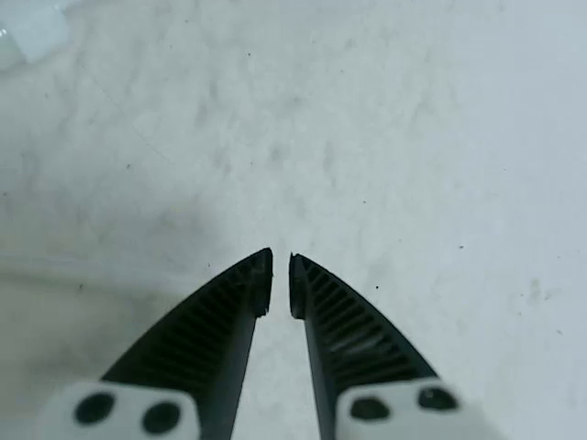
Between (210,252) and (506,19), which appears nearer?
(210,252)

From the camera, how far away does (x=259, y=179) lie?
8.49 inches

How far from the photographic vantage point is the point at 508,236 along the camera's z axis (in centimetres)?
28.0

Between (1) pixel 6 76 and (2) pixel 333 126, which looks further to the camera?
(2) pixel 333 126

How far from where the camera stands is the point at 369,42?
0.255m

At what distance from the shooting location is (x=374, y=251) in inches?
9.36

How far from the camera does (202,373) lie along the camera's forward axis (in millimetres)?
89

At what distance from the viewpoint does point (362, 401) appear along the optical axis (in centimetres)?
8.0

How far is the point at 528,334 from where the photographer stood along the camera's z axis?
0.892 feet

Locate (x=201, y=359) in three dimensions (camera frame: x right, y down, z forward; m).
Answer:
(-0.022, 0.031, 0.092)

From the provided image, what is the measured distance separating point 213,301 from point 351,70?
0.599 ft

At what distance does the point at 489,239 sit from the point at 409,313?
3.22 inches

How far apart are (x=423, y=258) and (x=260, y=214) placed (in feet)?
0.341

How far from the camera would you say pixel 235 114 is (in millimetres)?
210

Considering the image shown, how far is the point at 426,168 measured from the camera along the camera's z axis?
0.262m

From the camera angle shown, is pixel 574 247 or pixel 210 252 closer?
pixel 210 252

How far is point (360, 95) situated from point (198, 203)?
0.381 ft

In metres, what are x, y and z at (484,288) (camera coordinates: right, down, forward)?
(0.117, 0.043, 0.265)

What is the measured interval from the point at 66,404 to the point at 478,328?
24.1cm

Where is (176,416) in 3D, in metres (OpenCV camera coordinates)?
(-0.023, 0.035, 0.075)

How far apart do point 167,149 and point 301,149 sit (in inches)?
2.81
